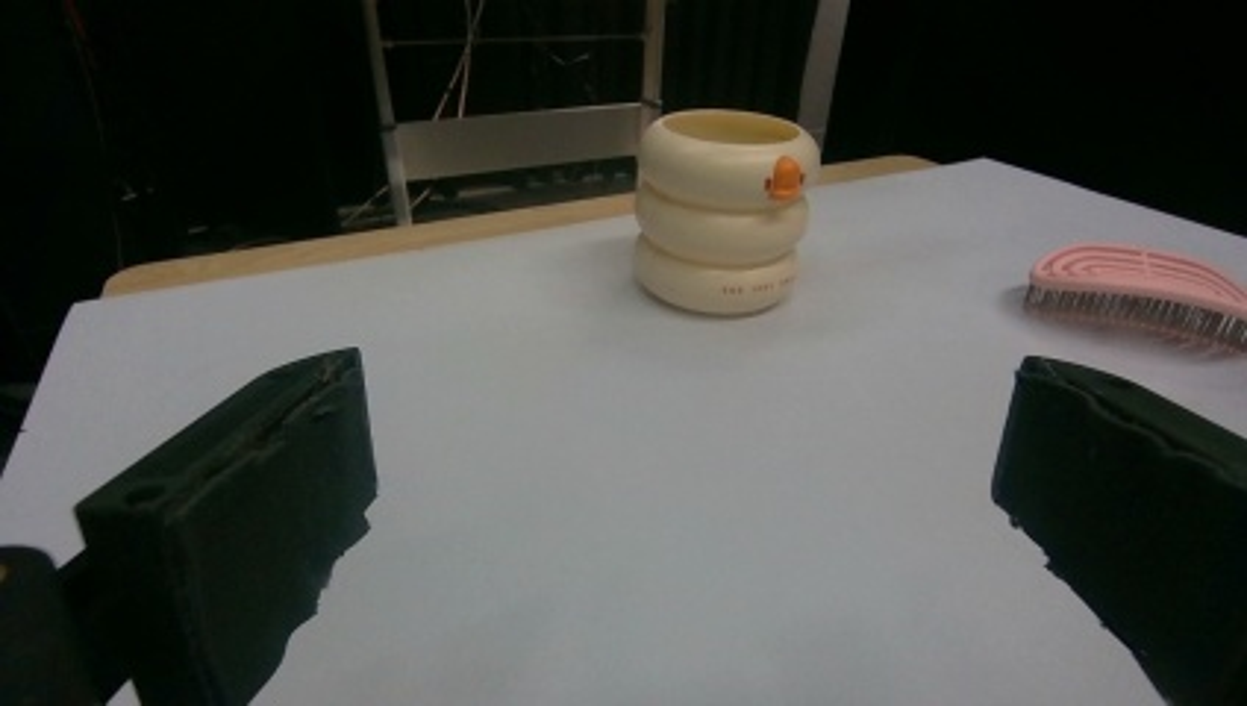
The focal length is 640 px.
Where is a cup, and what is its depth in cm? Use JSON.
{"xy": [724, 213], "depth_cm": 34.1}
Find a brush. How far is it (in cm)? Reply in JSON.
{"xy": [1139, 286], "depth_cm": 36.2}
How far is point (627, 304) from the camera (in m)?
0.386
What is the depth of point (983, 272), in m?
0.442
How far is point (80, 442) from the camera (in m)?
0.269
